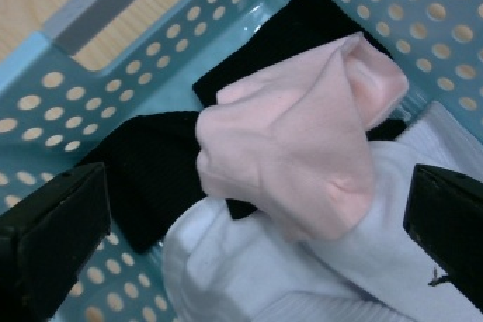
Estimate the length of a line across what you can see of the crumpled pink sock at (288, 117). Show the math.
Actual size ≈ 8.4 cm
Endpoints: (228, 86), (371, 159)
Size in pixels = √((371 - 228)² + (159 - 86)²) = 161 px
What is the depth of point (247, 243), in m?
0.17
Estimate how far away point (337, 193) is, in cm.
14.6
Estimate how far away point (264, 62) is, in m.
0.19
